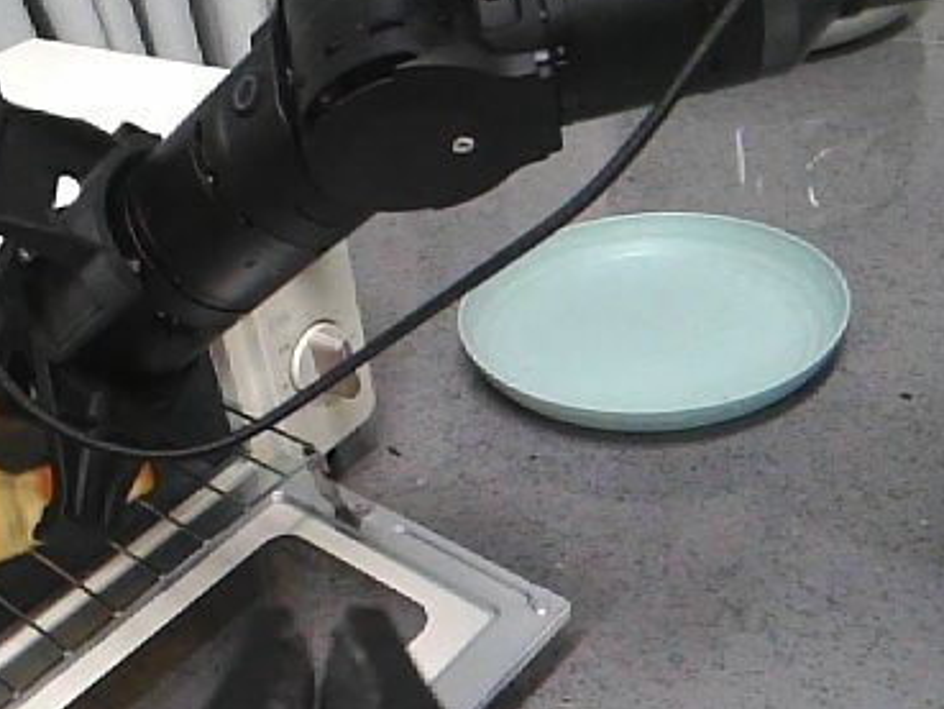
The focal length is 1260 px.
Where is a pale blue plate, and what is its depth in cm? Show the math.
Pixel: (648, 321)
Edges: (459, 322), (845, 322)
Apparent size = 845 - 459 = 386 px
Real size ≈ 19.5 cm
Depth = focal length × real size / apparent size = 1260 × 19.5 / 386 = 63.7 cm
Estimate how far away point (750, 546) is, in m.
0.540
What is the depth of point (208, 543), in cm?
54.6
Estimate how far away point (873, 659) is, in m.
0.480
